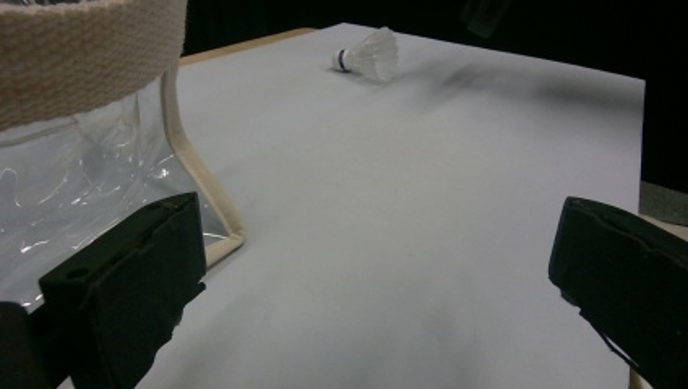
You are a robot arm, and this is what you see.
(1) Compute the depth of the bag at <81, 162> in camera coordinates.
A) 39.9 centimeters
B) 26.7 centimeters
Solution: B) 26.7 centimeters
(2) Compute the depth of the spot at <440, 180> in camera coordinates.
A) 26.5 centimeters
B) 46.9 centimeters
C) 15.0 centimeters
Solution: A) 26.5 centimeters
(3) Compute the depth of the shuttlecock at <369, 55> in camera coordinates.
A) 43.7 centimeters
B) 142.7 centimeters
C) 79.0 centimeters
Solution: A) 43.7 centimeters
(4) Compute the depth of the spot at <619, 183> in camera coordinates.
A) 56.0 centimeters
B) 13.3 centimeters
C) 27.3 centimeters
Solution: C) 27.3 centimeters
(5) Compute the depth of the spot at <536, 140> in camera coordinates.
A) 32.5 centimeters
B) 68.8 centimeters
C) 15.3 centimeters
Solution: A) 32.5 centimeters
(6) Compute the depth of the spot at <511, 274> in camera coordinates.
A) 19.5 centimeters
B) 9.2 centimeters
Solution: A) 19.5 centimeters
